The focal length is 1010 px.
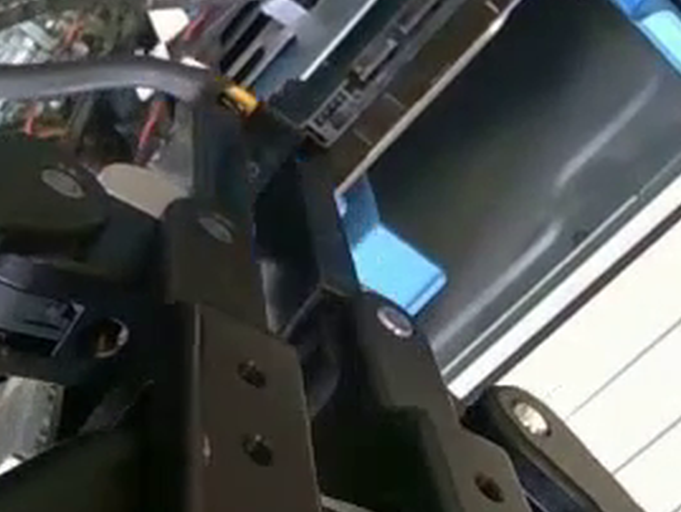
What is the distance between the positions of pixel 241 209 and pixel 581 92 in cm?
15.9

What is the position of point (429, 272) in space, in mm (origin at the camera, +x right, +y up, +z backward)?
(19, -4, -230)

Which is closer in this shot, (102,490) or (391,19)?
(102,490)

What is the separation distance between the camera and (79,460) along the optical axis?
84 mm

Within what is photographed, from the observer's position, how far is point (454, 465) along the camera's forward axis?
99 mm

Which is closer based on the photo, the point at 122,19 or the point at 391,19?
the point at 391,19

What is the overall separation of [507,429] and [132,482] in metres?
0.051

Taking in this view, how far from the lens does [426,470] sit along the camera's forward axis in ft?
0.321

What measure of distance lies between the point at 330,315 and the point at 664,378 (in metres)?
0.338

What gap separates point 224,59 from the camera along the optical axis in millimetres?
283

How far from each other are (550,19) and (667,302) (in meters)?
0.162

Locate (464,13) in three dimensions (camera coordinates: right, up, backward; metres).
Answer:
(0.025, 0.050, -0.210)

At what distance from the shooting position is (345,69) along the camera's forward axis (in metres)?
0.215

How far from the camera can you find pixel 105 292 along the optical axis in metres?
0.108

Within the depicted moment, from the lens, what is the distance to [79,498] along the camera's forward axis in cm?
8.0

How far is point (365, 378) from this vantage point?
11.6cm

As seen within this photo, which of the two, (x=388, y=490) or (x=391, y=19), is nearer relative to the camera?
(x=388, y=490)

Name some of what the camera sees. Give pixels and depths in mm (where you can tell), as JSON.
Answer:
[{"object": "black wire", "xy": [31, 8]}, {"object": "disk", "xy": [421, 24], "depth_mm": 209}]
